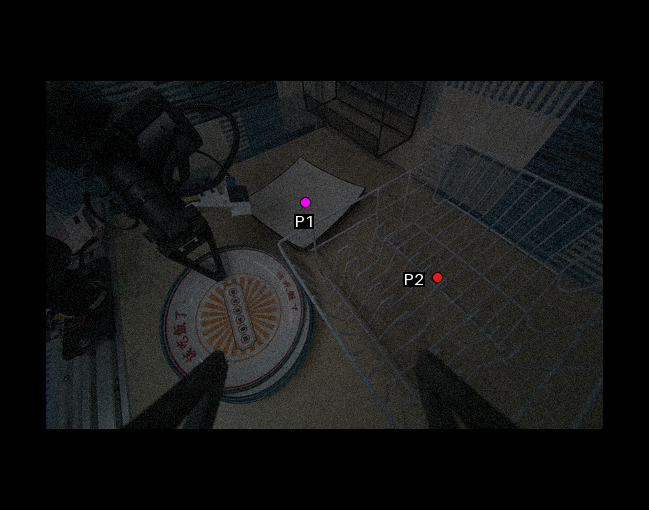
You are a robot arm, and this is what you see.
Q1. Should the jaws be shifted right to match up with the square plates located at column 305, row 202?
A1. nope

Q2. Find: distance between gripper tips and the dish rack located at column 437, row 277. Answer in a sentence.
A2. From the end effector fingertips to the dish rack located at column 437, row 277 it is 35.9 centimeters.

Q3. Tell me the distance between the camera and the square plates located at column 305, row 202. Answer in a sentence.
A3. The camera is separated from the square plates located at column 305, row 202 by 45.7 centimeters.

